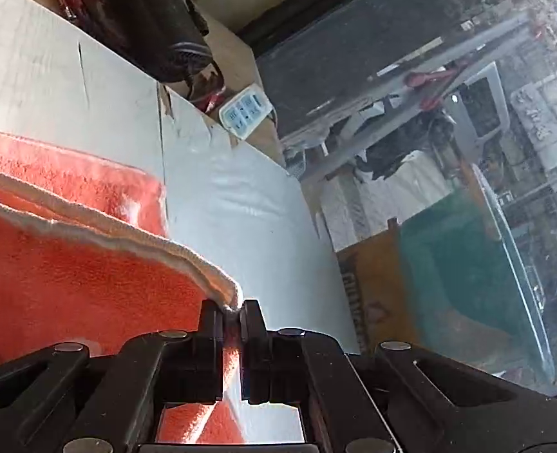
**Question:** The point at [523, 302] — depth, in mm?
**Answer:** Around 565mm

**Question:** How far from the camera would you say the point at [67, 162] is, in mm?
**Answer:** Around 294mm

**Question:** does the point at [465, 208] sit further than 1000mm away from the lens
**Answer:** No

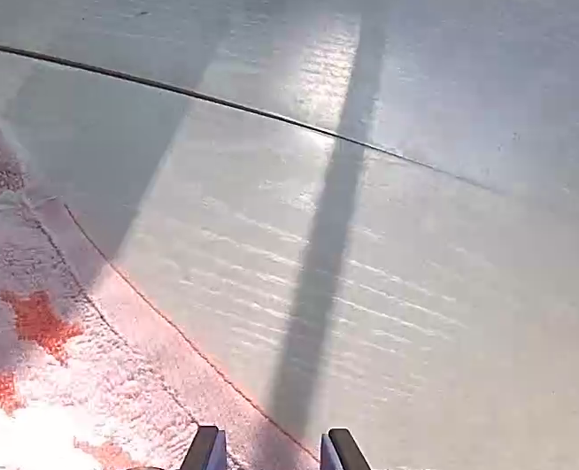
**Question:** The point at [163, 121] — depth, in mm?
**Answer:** Around 242mm

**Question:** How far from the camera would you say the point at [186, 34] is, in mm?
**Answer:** Around 278mm

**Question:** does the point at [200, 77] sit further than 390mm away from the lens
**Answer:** No

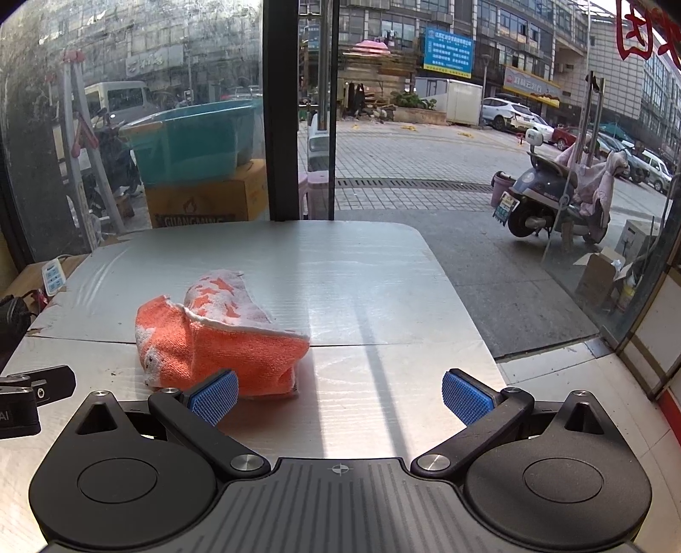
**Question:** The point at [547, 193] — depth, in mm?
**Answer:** Around 1966mm

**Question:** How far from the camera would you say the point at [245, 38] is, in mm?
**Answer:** Around 412mm

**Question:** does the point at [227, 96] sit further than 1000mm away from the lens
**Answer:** No

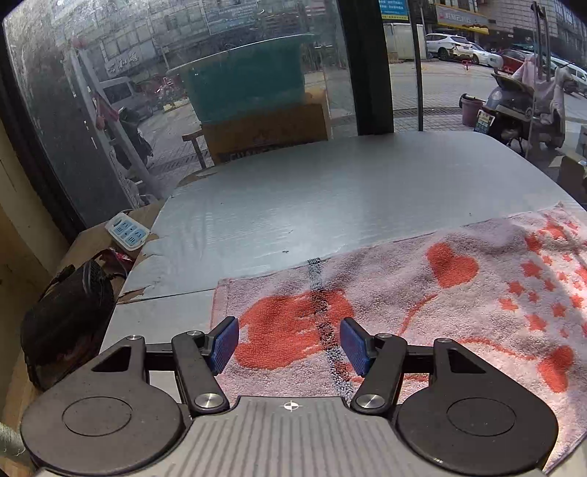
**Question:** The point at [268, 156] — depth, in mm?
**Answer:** Around 482mm

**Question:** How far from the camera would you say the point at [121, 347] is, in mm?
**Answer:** Around 81mm

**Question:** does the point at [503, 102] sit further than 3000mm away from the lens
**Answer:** No

